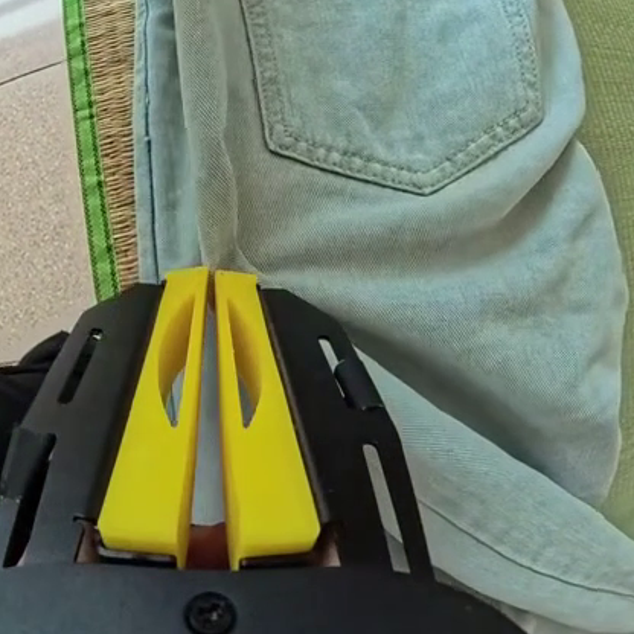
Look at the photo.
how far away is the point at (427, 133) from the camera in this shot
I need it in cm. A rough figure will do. ~17 cm.
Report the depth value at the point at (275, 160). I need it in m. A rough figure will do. ~0.16 m.
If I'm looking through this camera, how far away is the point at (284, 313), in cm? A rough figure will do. ~10 cm.
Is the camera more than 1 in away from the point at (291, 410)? Yes.
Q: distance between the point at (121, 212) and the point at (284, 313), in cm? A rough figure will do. ~11 cm.
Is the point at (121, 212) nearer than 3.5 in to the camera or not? No.
